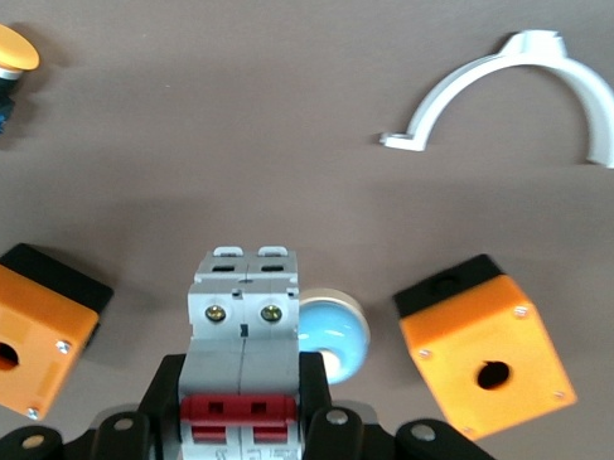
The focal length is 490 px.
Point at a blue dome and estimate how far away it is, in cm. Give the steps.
Pixel: (334, 332)
Edge pixels: (334, 290), (334, 383)
Apparent size = 383 - 290 = 93 px
Real size: about 6.0 cm
Depth = focal length * real size / apparent size = 490 * 6.0 / 93 = 31.6 cm
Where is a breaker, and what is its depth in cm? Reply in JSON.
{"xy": [246, 395], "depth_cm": 13.5}
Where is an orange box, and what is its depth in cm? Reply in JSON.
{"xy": [19, 329], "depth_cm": 28.8}
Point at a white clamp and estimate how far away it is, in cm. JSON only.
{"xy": [535, 47], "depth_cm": 26.9}
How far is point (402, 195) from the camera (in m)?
0.32
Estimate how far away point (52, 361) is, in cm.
29.5
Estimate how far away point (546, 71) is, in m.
0.29
